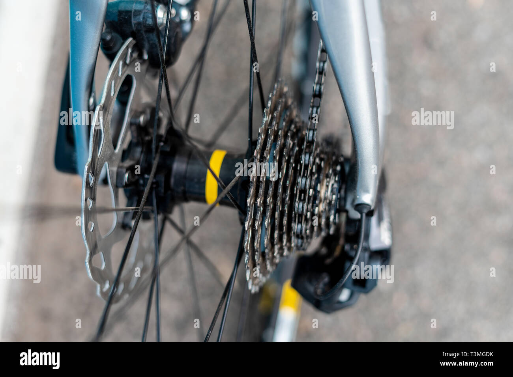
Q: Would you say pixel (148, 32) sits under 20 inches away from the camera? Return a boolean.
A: True
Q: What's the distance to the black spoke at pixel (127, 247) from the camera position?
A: 13.4 inches
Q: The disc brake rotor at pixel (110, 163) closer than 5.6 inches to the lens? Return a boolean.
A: False
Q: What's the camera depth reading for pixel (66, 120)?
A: 14.6 inches
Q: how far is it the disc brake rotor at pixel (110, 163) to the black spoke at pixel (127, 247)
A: 1.9 inches
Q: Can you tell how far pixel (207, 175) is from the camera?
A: 14.5 inches
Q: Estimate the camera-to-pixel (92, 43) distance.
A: 12.7 inches
